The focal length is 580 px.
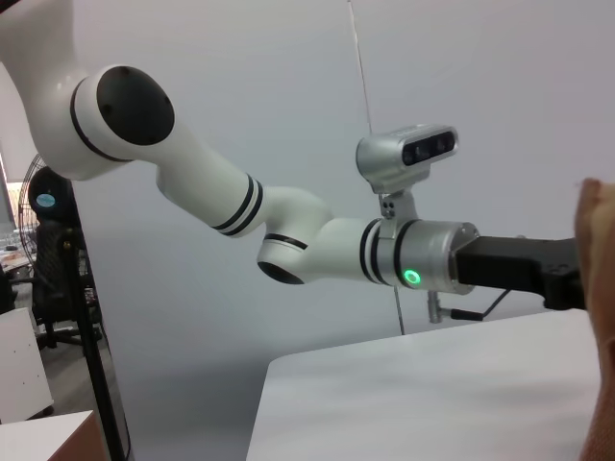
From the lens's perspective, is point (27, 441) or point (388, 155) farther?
point (27, 441)

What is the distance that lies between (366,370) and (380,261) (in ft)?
0.808

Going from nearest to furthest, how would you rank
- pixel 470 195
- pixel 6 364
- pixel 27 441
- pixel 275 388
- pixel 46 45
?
pixel 46 45 → pixel 275 388 → pixel 470 195 → pixel 27 441 → pixel 6 364

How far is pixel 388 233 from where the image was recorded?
0.526 m

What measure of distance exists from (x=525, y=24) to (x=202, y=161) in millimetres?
508

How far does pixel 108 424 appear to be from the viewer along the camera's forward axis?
1.857 metres

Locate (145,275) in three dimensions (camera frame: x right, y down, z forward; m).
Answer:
(-0.244, 0.063, 0.846)

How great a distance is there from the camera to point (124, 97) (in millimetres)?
448

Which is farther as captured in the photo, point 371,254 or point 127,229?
point 127,229

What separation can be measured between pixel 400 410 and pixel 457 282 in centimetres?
17.9

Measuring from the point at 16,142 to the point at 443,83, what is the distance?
4828 mm

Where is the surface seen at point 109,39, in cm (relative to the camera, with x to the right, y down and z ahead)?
(-27.6, -25.9, 79.2)

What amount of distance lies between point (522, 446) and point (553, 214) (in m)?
0.407

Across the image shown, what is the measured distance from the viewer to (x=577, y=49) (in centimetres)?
77.8

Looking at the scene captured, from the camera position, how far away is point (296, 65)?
0.795m

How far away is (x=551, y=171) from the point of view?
80.1 centimetres

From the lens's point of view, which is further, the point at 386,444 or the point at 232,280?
the point at 232,280

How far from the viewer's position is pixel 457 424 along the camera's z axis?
21.64 inches

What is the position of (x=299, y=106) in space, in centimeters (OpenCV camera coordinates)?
(-2.0, -17.4, 80.3)

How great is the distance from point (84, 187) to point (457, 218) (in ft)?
1.740

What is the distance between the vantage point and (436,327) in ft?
2.775

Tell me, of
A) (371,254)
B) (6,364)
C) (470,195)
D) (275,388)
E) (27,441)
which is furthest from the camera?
(6,364)

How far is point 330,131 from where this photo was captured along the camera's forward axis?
80.7 centimetres
